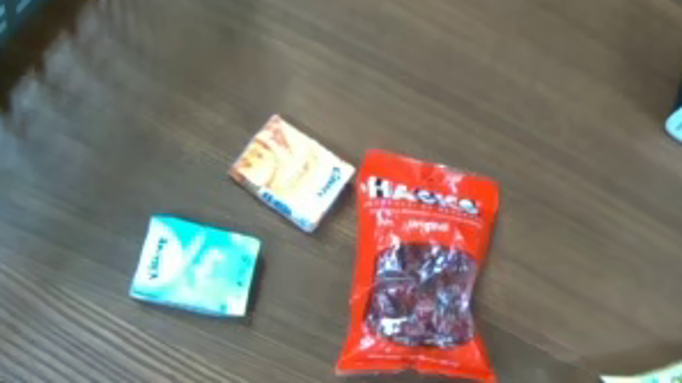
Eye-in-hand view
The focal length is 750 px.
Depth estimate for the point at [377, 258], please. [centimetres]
51.9

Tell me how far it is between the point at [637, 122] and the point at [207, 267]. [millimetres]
399

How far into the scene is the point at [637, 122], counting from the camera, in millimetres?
647

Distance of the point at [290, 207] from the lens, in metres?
0.522

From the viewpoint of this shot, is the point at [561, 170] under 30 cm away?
no

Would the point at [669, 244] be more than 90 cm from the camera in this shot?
no

